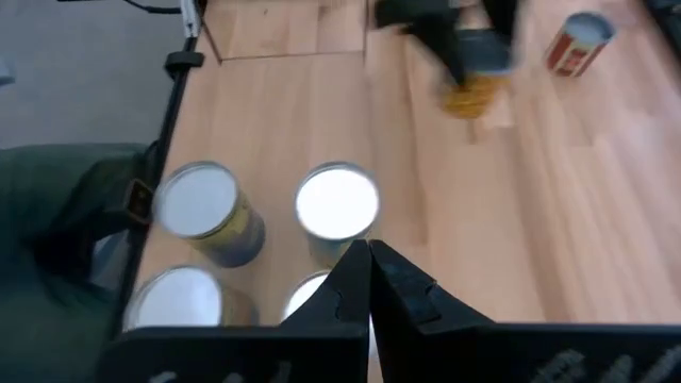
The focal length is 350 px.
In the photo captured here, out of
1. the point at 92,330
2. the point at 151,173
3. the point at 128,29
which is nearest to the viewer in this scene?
the point at 151,173

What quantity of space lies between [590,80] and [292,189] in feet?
1.503

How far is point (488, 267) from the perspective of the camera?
0.382 metres

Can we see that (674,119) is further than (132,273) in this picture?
Yes

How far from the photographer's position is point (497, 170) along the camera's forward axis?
17.10 inches

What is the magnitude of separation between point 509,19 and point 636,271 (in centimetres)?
30.6

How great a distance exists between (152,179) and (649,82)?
2.298 ft

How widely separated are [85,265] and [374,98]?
0.627 m

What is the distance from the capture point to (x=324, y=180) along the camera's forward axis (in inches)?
11.07

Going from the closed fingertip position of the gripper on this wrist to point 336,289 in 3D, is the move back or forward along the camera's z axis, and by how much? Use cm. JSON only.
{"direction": "back", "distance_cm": 3.8}

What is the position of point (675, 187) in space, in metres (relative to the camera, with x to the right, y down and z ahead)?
(0.409, -0.008, 0.415)

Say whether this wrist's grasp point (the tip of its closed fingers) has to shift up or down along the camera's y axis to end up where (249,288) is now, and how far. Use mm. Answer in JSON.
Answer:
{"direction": "down", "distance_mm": 76}

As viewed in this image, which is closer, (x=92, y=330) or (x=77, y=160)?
(x=92, y=330)

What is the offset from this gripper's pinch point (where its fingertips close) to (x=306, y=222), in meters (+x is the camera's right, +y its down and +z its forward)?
(-0.035, 0.003, 0.155)

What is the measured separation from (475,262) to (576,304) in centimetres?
11.0

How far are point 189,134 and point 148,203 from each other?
118 millimetres

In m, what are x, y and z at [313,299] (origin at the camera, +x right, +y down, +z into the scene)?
(-0.005, 0.021, 0.067)

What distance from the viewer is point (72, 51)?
5.603 feet

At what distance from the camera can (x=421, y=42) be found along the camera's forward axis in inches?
11.72

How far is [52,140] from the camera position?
1469mm

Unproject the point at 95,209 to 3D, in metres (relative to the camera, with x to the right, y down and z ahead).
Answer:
(-0.467, 0.028, 0.655)

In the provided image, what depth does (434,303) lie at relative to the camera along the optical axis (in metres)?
0.065

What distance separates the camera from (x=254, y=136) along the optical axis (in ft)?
1.378

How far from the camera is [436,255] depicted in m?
0.390

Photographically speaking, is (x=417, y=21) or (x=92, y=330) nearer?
(x=417, y=21)

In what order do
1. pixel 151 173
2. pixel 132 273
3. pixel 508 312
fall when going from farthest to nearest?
pixel 151 173 → pixel 132 273 → pixel 508 312

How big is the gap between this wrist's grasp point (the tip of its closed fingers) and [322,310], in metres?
0.048
